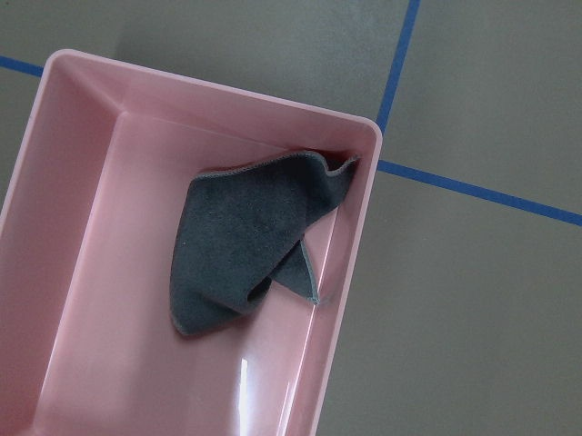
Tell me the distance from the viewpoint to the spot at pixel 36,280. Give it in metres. 0.335 metres.
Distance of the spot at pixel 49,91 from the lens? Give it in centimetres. It's roughly 30.1 centimetres from the lens.
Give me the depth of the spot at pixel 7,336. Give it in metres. It's about 0.316 metres away.
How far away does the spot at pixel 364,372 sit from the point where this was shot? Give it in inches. Its depth is about 14.9 inches.
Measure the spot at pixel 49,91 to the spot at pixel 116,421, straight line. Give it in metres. About 0.283 metres, straight-line.
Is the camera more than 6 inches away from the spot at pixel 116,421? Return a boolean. true
